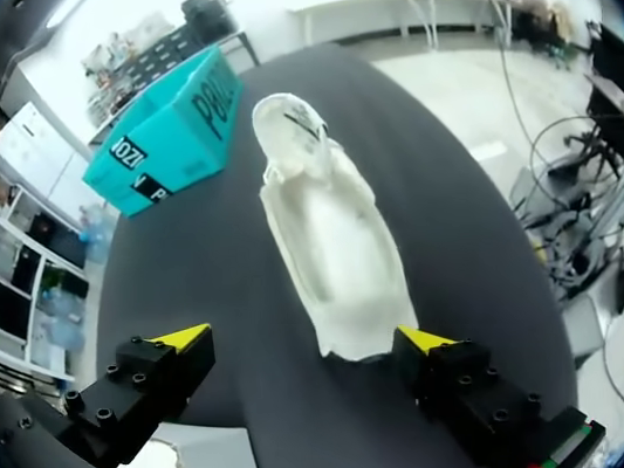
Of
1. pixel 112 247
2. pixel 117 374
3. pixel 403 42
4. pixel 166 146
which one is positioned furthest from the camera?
pixel 403 42

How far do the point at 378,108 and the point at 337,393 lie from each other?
1.369 feet

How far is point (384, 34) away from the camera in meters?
2.319

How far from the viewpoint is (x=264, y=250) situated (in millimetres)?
298

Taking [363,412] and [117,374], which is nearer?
[117,374]

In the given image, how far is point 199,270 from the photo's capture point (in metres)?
0.313

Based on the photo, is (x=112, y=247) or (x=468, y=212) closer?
(x=468, y=212)

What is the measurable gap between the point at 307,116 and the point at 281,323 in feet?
0.648

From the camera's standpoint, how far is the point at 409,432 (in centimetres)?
15.5

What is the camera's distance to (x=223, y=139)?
16.75 inches

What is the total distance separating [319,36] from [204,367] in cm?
333.3

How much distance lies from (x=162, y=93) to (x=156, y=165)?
42.1 cm

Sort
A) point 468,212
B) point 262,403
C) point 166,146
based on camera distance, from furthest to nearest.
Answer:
point 166,146, point 468,212, point 262,403

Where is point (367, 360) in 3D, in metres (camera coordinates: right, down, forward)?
(0.051, 0.116, 0.203)

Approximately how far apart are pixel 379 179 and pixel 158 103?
2.385 feet

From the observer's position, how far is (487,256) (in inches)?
8.34

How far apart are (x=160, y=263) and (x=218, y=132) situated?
0.838 ft

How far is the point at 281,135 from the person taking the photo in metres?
0.185

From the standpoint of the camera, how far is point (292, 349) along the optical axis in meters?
0.228

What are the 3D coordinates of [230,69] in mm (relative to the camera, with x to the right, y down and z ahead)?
(-223, -457, 548)

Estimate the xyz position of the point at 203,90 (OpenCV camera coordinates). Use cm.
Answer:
(-20.3, -27.3, 37.8)

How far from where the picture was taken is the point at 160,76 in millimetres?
1910

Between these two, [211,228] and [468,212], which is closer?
[468,212]
